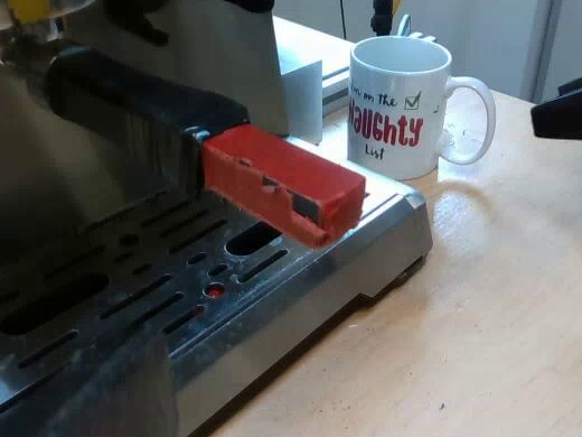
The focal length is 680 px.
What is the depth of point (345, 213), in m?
0.179
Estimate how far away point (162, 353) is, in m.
0.118
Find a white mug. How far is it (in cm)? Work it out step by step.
Location: (400, 105)
Endpoints: (349, 108), (495, 108)
Size in pixels = 495 − 349 = 146 px
Physical size ≈ 11.6 cm
Depth = focal length × physical size / size in pixels = 680 × 11.6 / 146 = 54.0 cm
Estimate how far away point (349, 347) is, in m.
0.399
